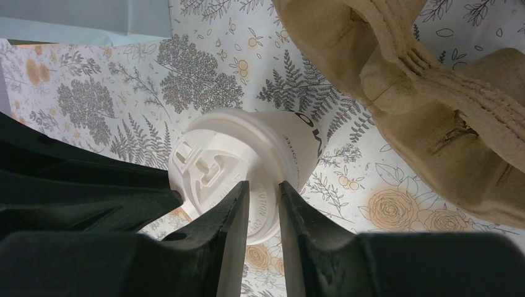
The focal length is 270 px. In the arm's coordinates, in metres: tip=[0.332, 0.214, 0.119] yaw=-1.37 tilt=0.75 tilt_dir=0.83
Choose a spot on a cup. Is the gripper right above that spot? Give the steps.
Cup: pixel (259, 146)
Where the gripper would land: (265, 182)
Gap right in the image ≈ -0.004 m
Gap up in the image ≈ 0.020 m
Image right, in the arm's axes = (cos(yaw), sin(yaw)) = (cos(-1.37), sin(-1.37)) = (0.199, -0.980)
Image up, in the arm's axes = (-sin(yaw), cos(yaw)) = (0.980, 0.199)
Move = gap right × image right + gap up × image up = -0.004 × (0.199, -0.980) + 0.020 × (0.980, 0.199) = (0.019, 0.008) m
Goal = tip + move = (0.332, 0.214) + (0.019, 0.008) = (0.351, 0.222) m
Length of the move = √(0.019² + 0.008²) = 0.021 m
Lined up (within 0.02 m)? 0.021 ≥ 0.02, so no
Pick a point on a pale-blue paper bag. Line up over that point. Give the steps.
Pale-blue paper bag: pixel (114, 23)
Where the gripper would land: (265, 182)
Gap right in the image ≈ -0.185 m
Gap up in the image ≈ 0.105 m
Image right, in the arm's axes = (cos(yaw), sin(yaw)) = (cos(-1.37), sin(-1.37)) = (0.199, -0.980)
Image up, in the arm's axes = (-sin(yaw), cos(yaw)) = (0.980, 0.199)
Move = gap right × image right + gap up × image up = -0.185 × (0.199, -0.980) + 0.105 × (0.980, 0.199) = (0.066, 0.202) m
Goal = tip + move = (0.332, 0.214) + (0.066, 0.202) = (0.398, 0.416) m
Length of the move = √(0.066² + 0.202²) = 0.213 m
Lined up before the move (within 0.02 m)? 0.213 ≥ 0.02, so no
